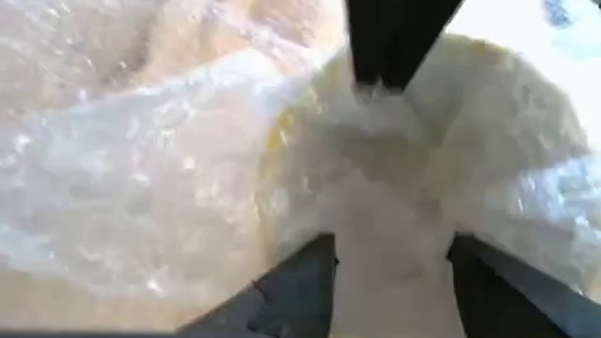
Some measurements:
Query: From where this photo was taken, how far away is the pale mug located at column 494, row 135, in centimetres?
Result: 9.5 cm
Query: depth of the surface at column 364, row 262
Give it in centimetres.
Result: 10.1 cm
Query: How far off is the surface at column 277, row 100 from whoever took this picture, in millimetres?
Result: 267 mm
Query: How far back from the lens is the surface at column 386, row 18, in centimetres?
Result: 9.1 cm
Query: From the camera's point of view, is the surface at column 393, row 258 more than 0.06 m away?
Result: Yep
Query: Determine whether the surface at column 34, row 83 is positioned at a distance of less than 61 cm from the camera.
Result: Yep
